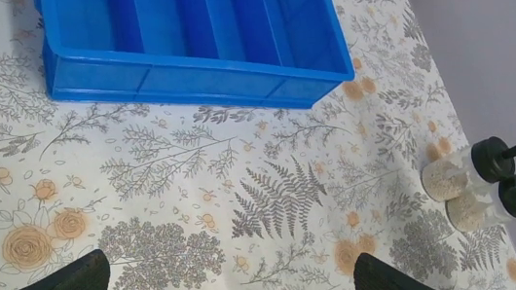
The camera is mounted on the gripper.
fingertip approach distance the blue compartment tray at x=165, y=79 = 28.8cm
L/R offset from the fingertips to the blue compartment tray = left by 7.3cm
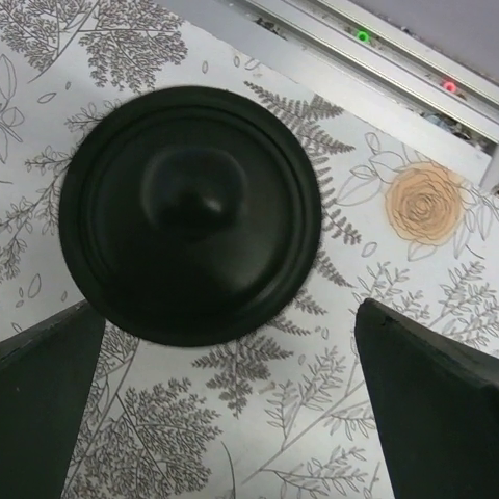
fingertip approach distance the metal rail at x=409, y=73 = 15.0cm
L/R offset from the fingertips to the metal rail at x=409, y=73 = right by 9.8cm
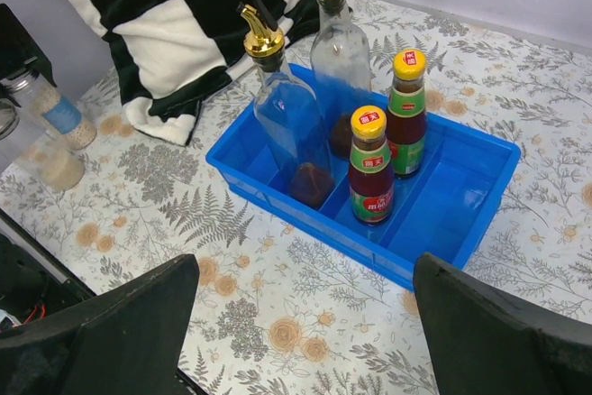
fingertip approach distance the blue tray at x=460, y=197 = 26.4cm
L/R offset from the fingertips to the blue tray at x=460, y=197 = right by 20.7cm
